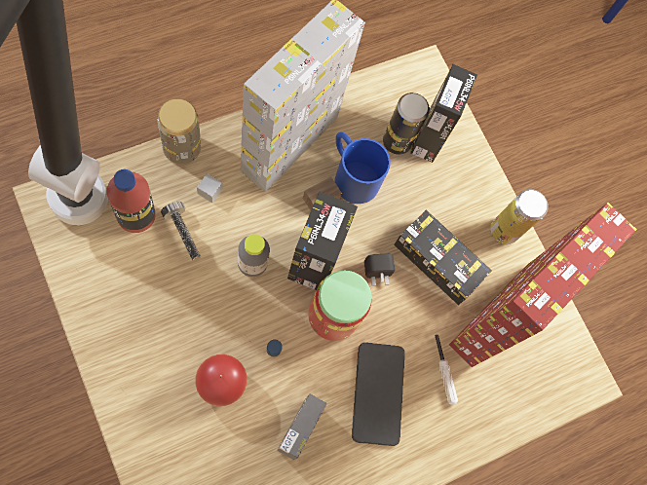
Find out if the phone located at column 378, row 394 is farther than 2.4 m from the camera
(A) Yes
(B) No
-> B
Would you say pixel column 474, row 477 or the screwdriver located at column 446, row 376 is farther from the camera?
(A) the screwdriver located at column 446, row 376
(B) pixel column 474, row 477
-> B
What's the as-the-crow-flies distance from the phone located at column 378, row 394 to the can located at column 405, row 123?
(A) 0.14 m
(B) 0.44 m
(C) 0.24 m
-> B
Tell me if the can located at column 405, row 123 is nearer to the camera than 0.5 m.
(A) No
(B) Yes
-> A
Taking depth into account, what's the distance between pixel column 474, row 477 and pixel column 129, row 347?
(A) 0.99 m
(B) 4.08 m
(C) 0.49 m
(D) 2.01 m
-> A
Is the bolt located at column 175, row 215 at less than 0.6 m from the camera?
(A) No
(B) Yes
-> A
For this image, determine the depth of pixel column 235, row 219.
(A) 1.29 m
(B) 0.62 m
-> A
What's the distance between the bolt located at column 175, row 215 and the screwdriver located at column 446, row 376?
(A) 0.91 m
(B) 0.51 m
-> B
